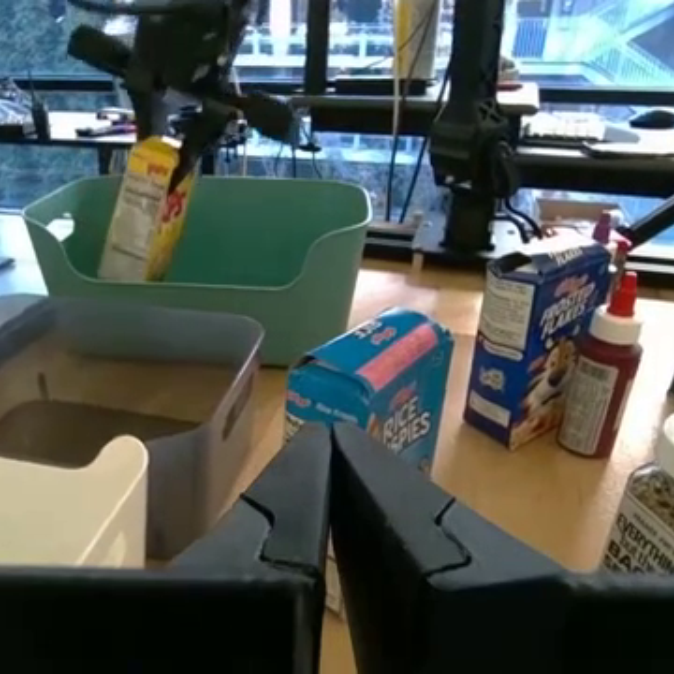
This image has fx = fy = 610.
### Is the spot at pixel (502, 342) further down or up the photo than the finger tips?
up

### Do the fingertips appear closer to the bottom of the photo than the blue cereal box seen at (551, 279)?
yes

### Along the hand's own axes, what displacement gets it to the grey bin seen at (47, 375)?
left: 17.3 cm, then down: 11.9 cm, then forward: 31.3 cm

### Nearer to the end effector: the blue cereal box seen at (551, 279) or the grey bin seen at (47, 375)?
blue cereal box

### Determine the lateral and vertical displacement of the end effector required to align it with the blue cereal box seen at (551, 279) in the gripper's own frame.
right: 15.4 cm, then down: 3.0 cm

